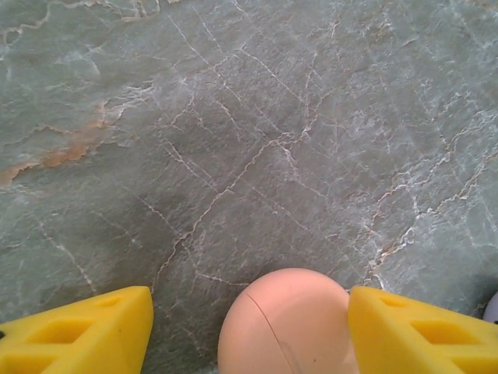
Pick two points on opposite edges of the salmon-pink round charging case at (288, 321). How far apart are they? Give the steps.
Real size ~ 3.8 cm
Edges: (224, 321), (346, 321)
Size in pixels = 346 - 224 = 122 px
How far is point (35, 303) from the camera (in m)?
0.087
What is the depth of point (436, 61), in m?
0.147
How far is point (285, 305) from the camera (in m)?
0.089
